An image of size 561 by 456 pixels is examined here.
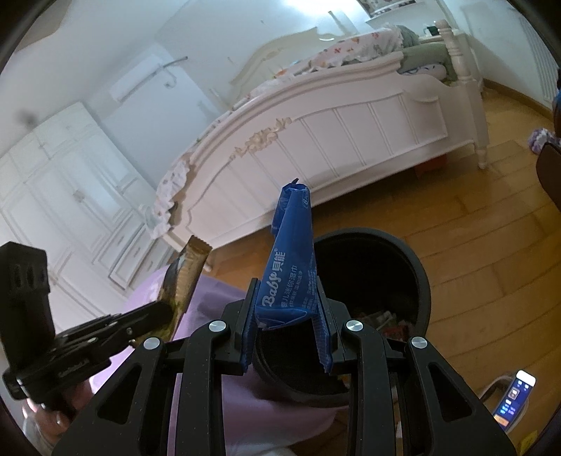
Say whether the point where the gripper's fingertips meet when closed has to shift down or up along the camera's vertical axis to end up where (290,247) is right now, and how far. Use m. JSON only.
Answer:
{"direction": "up", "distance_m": 0.031}

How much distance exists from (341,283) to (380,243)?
0.153m

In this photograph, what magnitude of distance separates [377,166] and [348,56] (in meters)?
0.479

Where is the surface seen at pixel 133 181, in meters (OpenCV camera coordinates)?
(-1.880, -0.659, 2.206)

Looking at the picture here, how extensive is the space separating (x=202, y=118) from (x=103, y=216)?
1.820 meters

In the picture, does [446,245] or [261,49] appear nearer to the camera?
[446,245]

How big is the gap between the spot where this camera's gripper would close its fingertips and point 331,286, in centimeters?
32.8

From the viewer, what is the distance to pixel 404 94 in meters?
0.590

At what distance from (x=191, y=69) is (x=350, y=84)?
2.802m

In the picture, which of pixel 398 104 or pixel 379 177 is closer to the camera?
pixel 398 104

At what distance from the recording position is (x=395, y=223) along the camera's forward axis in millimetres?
849

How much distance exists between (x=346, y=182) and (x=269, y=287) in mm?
915

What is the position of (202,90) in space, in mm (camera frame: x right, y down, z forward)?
(-1129, -2017, 2413)

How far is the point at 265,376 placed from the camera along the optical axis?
0.816 feet

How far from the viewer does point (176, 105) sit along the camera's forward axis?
7.608 feet

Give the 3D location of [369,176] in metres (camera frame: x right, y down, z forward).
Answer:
(0.383, -0.251, 0.877)

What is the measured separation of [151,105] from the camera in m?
2.143

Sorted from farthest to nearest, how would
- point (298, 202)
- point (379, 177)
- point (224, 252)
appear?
point (224, 252) → point (379, 177) → point (298, 202)

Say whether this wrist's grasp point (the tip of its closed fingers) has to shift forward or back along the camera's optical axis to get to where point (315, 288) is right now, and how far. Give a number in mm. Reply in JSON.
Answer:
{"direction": "back", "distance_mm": 33}

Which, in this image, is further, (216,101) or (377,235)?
(216,101)

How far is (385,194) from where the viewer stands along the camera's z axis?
992mm

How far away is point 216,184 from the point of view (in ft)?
3.340

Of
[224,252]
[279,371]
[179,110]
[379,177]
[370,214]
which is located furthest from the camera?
[179,110]

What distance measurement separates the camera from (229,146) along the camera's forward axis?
86.6 centimetres

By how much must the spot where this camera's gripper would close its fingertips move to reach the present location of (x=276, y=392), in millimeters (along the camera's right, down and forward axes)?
(-10, 187, 119)

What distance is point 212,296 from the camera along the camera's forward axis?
0.307 meters

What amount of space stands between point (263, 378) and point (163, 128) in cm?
306.7
